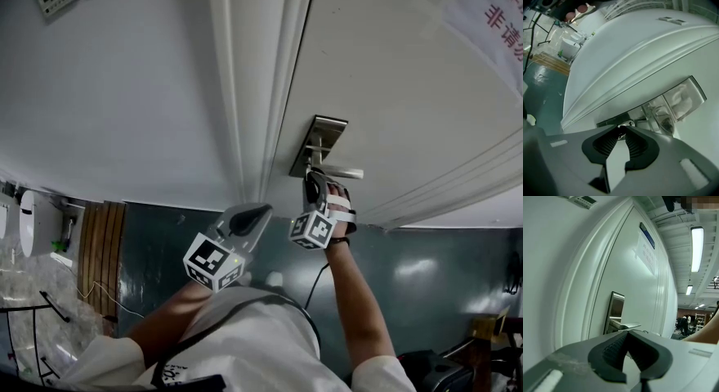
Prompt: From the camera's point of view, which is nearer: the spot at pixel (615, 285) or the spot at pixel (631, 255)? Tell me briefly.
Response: The spot at pixel (615, 285), I think.

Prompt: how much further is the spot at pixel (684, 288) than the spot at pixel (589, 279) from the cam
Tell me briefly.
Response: Estimated 88.5 in.

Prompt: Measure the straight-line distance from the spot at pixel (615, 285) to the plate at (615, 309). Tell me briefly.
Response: 4.0 in or so.

